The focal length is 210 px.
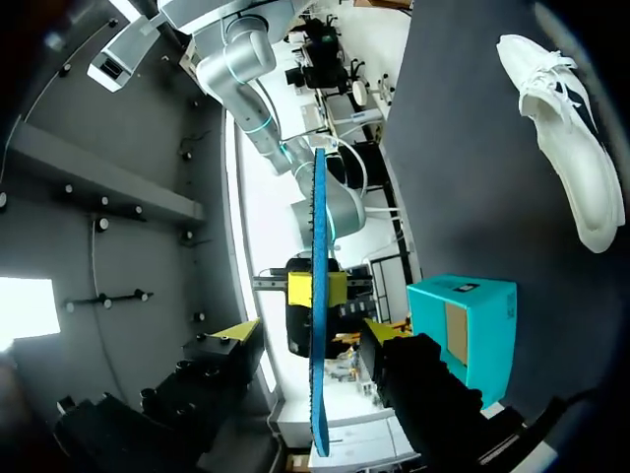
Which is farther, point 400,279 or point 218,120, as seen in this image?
point 218,120

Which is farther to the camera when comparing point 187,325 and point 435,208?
point 187,325

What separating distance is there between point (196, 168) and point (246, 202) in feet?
4.015

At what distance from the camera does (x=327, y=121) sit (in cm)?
293.8

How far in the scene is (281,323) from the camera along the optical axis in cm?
323.3

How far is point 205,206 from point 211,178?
0.497 metres

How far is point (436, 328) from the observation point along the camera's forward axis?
1.943 feet

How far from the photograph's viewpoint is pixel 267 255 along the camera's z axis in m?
3.292

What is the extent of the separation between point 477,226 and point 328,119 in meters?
3.107

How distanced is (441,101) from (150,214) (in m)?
2.901

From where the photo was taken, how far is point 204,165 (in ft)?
10.543

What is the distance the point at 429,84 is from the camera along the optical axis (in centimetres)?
35.7

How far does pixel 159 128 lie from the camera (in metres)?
2.258

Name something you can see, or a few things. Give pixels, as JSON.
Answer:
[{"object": "insole", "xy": [318, 334]}]

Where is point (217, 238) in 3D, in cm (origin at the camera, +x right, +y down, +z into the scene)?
(-153.7, -4.4, 308.1)

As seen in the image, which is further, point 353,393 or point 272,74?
point 272,74

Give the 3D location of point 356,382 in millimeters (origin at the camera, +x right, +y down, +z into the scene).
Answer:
(732, 2369, 2864)

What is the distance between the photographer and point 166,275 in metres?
2.282
